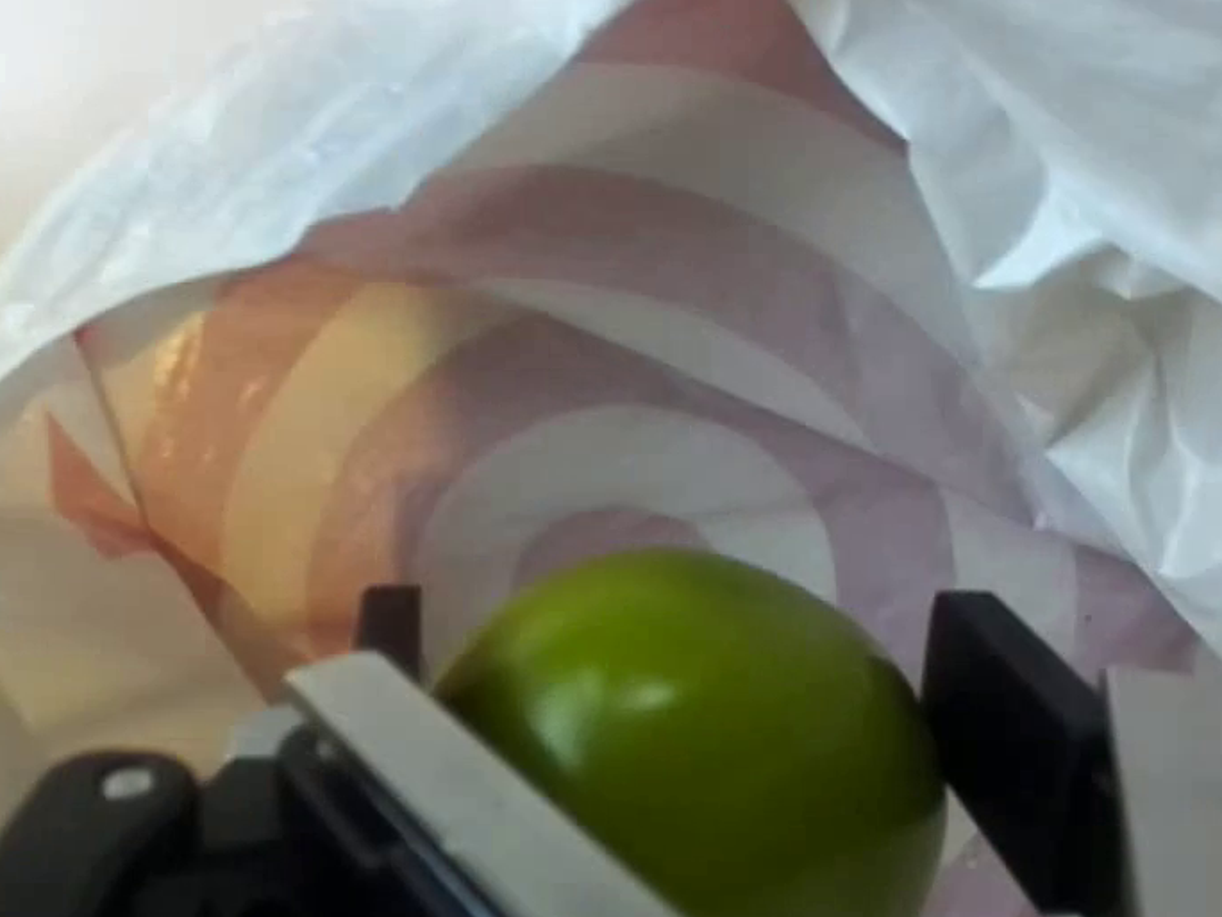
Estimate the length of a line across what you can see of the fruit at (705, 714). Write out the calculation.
True span ≈ 5.4 cm
Endpoints: (547, 577), (922, 903)
Span in pixels = √((922 - 547)² + (903 - 577)²) = 497 px
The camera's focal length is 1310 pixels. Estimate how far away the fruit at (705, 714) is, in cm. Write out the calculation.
Distance = focal length · true span / span in pixels = 1310 · 5.4 / 497 = 14.2 cm
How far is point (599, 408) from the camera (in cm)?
26.1
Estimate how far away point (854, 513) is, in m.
0.255
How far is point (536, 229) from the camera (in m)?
0.256
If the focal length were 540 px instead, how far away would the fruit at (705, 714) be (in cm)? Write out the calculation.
Distance = focal length · true span / span in pixels = 540 · 5.4 / 497 = 5.9 cm
